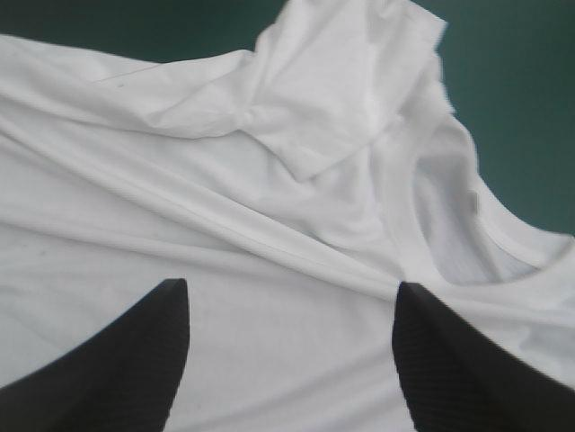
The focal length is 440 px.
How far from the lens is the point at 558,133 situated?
0.343 m

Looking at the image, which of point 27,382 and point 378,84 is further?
point 378,84

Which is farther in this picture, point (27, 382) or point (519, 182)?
point (519, 182)

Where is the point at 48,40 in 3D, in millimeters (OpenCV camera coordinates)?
(-192, -125, 362)

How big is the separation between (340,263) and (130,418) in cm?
25.4

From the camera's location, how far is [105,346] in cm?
8.4

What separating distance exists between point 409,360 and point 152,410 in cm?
6.0

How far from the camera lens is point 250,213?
0.333 metres

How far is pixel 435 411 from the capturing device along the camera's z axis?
0.093 metres

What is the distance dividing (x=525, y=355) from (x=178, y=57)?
13.43 inches

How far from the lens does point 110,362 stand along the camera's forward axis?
0.078 meters

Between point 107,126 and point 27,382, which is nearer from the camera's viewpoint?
point 27,382

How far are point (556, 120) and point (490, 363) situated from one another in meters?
0.326

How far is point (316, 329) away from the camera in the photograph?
0.319 metres

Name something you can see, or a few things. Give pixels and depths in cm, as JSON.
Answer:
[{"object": "collar", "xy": [467, 217], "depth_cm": 33.2}, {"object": "T-shirt", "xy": [225, 225], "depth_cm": 33.4}]

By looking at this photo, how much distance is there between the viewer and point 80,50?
1.176 feet

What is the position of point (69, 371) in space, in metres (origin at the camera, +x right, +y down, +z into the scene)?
(-0.037, 0.030, 0.075)

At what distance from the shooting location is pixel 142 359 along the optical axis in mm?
88
